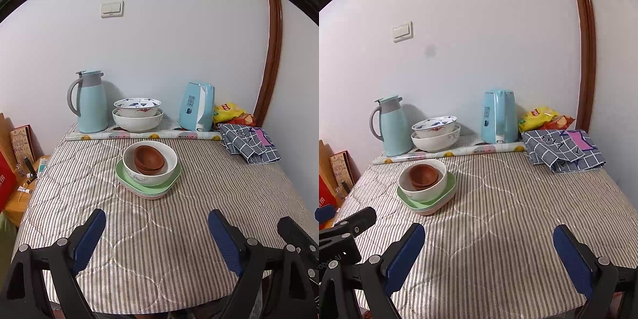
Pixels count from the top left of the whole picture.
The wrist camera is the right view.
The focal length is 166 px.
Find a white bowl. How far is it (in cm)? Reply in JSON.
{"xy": [429, 191], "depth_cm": 33.3}
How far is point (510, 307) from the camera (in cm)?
20.4
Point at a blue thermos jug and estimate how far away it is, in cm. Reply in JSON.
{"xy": [393, 126], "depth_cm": 53.4}
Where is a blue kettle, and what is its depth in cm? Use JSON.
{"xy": [500, 117], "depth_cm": 49.2}
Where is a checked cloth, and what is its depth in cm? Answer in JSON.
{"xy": [564, 149], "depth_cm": 51.2}
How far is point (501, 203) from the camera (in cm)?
38.9
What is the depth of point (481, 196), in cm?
41.1
